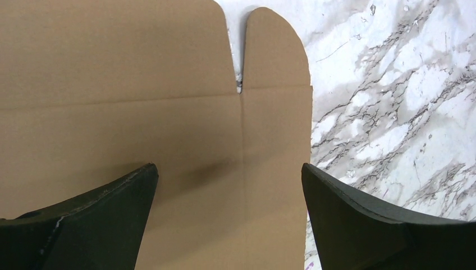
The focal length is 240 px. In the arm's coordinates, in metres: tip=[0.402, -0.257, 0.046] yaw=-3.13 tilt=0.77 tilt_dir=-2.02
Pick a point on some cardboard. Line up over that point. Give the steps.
Cardboard: at (121, 99)
Going straight down, the gripper lands at: (214, 157)
Error right in the image ≈ -0.057 m
Error up in the image ≈ 0.042 m
Image right, in the arm's axes = (cos(yaw), sin(yaw)) = (cos(-3.13), sin(-3.13)) = (-1.000, -0.012)
Image up, in the arm's axes = (-sin(yaw), cos(yaw)) = (0.012, -1.000)
Move = error right × image right + error up × image up = -0.057 × (-1.000, -0.012) + 0.042 × (0.012, -1.000) = (0.058, -0.041) m
Goal = tip + move = (0.402, -0.257) + (0.058, -0.041) = (0.460, -0.298) m
Distance to move = √(0.058² + (-0.041)²) = 0.071 m
Already lined up (within 0.02 m)? 0.071 ≥ 0.02, so no
